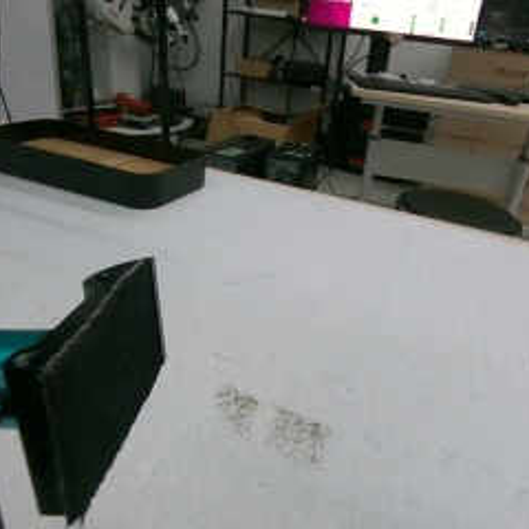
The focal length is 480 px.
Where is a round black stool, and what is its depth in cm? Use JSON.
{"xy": [448, 206], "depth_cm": 123.6}
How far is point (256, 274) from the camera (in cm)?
30.8
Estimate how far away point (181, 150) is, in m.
0.454
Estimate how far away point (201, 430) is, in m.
0.188
